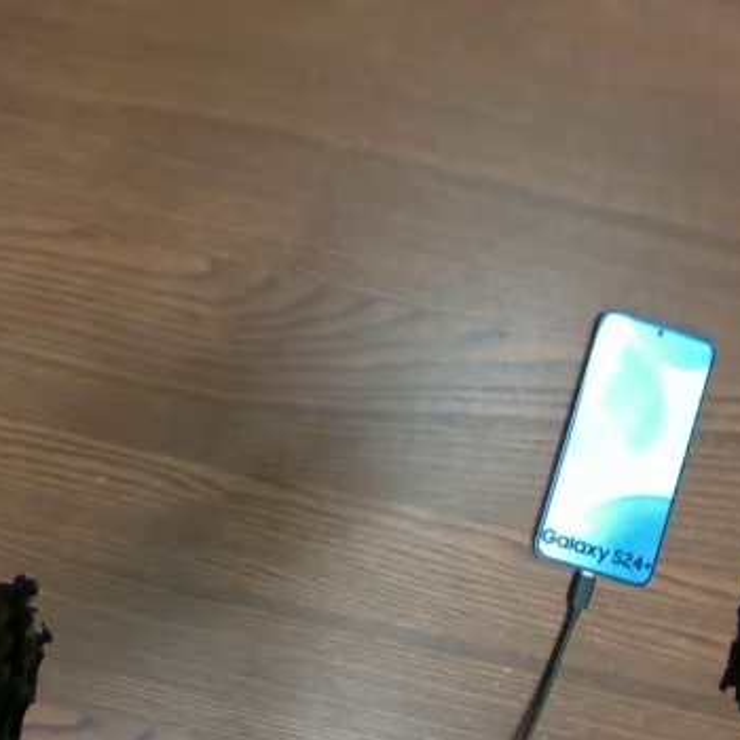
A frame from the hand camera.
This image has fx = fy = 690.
> Are my finger tips less than 19cm off from the phone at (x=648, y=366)? Yes or no?
No
